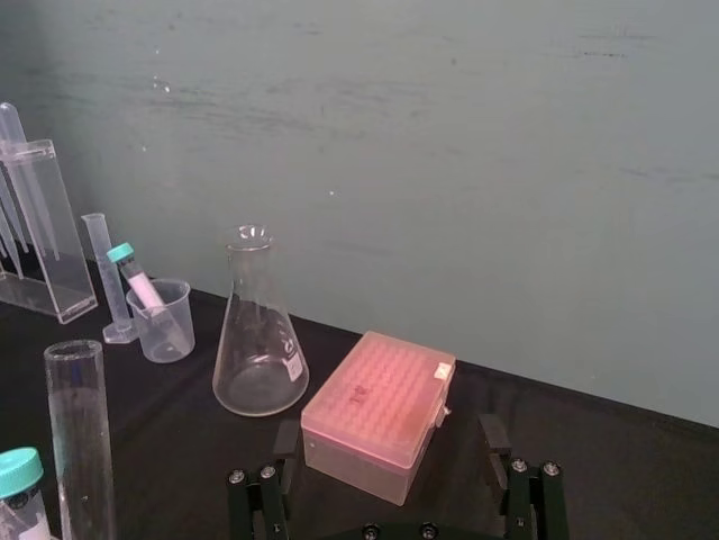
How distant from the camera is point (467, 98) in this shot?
586mm

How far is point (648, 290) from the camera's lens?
60.4 cm

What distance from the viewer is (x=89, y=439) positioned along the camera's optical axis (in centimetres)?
21.3

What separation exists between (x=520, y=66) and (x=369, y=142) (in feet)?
0.75

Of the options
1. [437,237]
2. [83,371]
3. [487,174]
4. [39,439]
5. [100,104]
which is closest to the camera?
[83,371]

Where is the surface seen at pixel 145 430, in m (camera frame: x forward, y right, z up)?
(0.362, -0.180, -0.126)

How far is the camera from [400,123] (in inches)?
24.88

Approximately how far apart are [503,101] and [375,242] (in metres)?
0.28

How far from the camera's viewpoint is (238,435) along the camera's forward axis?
0.36 m

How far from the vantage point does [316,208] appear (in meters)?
0.75

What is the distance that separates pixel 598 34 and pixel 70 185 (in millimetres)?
1039

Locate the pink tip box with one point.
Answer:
(375,412)

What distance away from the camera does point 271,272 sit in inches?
13.69

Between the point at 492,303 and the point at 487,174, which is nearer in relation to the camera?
the point at 487,174

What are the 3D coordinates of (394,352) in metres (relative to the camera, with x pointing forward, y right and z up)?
(0.379, 0.027, -0.065)

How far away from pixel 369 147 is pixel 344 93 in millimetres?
84

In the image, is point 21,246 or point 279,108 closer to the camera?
point 21,246

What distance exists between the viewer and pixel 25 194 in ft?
1.37
